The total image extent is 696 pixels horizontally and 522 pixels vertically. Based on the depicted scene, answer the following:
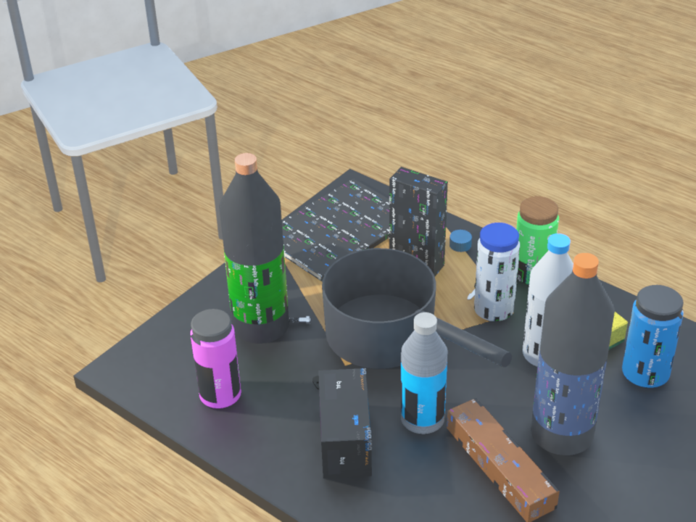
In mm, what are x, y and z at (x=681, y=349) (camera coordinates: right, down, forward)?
(500, 133, 1778)

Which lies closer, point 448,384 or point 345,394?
point 345,394

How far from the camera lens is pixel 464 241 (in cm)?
195.6

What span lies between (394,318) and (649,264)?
5.621 ft

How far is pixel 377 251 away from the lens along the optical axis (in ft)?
6.00

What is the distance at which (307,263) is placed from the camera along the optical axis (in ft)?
6.34

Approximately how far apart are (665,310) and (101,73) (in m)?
2.14

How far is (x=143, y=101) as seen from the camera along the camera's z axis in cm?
322.0

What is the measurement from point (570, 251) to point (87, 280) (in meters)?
1.38

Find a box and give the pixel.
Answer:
(345,423)

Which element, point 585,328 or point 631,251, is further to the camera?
point 631,251

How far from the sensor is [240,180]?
5.409 feet

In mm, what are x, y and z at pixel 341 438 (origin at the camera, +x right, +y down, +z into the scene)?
(-8, 233, 1558)

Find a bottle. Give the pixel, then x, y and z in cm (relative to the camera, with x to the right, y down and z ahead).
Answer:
(572,360), at (28.6, 12.7, 151.0)

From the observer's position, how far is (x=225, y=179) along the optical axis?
12.209ft

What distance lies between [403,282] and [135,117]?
1.52 m

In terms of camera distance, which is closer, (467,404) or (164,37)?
(467,404)

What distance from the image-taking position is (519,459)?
1.57 meters

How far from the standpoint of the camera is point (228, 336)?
163.2 cm
